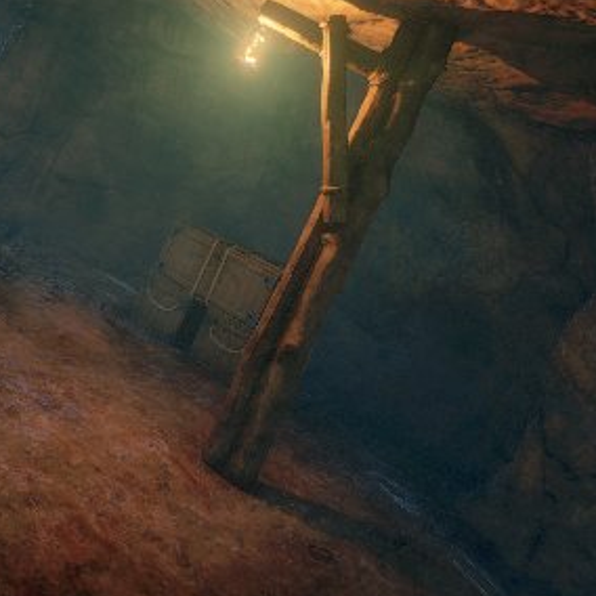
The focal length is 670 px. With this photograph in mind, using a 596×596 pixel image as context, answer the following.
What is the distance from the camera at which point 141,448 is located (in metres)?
6.05

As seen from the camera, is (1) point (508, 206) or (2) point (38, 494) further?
(1) point (508, 206)

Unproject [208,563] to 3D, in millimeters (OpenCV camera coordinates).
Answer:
(-672, 1773, 5078)

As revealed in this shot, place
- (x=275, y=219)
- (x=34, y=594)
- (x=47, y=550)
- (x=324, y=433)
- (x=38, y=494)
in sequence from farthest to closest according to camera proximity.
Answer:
(x=275, y=219) > (x=324, y=433) > (x=38, y=494) > (x=47, y=550) > (x=34, y=594)

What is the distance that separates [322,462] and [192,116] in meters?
8.01

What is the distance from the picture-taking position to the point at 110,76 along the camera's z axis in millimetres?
13405

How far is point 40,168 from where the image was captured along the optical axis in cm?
1311

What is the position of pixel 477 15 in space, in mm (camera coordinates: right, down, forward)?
(1557, -2499, 5892)

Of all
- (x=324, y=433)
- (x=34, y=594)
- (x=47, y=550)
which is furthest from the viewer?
(x=324, y=433)

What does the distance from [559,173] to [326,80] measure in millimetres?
5145

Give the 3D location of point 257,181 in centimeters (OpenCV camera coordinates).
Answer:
(-91, -253, 1422)

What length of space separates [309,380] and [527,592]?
16.8 feet

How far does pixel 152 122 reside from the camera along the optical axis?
14.1 m

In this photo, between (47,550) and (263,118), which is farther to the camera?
(263,118)

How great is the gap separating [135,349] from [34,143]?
6.61 meters

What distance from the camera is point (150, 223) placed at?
1384 centimetres

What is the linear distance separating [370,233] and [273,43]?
5.20 m

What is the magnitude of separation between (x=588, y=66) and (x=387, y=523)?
4.92m

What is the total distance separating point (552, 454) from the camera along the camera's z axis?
8674mm

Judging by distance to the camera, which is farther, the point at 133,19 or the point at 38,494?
the point at 133,19

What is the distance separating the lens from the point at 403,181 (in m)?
13.1

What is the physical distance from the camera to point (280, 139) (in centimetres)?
1331

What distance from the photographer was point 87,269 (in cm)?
1232
